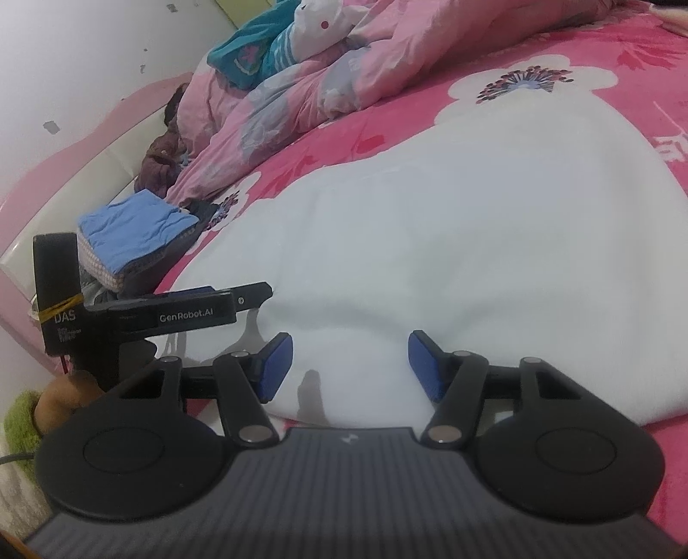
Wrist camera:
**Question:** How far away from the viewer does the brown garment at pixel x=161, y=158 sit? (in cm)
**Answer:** 98.0 centimetres

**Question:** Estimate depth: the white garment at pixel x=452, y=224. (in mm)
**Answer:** 196 millimetres

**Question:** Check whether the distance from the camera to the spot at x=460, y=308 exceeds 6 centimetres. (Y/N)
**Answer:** Y

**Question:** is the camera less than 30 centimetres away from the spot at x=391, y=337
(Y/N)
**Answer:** Y

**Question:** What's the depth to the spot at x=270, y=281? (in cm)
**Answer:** 27.5 centimetres

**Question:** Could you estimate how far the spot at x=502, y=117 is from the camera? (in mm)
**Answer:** 246 millimetres

